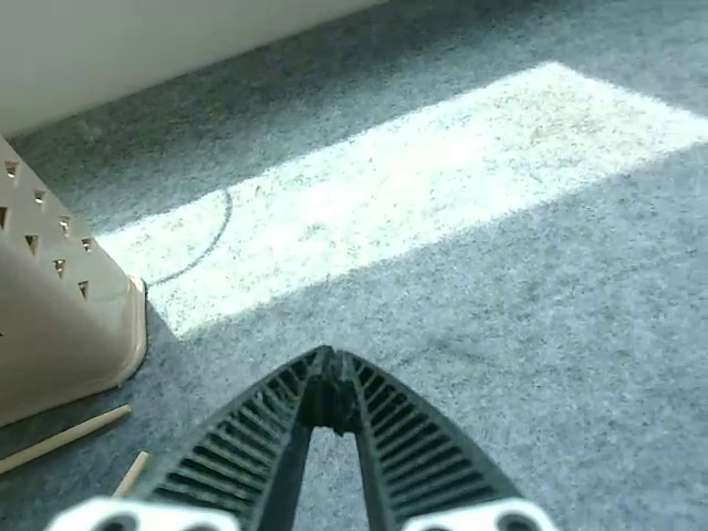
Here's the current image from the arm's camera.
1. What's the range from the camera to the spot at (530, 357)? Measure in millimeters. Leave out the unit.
213
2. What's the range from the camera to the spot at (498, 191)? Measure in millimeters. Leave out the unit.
274
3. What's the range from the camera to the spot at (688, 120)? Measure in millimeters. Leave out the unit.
281
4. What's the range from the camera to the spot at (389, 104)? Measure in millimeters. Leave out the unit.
337
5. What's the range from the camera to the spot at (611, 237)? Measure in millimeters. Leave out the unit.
243
